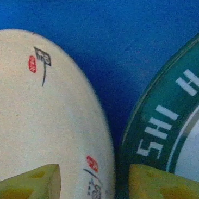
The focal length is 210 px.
the green-rimmed plate seen at (177, 105) separation from fingertips: 2 in.
